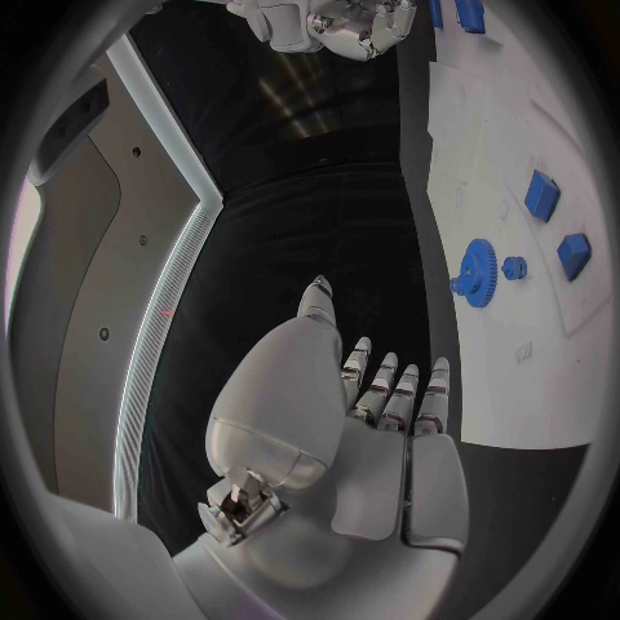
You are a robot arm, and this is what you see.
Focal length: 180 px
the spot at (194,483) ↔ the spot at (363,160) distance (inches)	76.7
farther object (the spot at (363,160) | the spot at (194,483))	spot at (363,160)
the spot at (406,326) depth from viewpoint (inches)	22.3
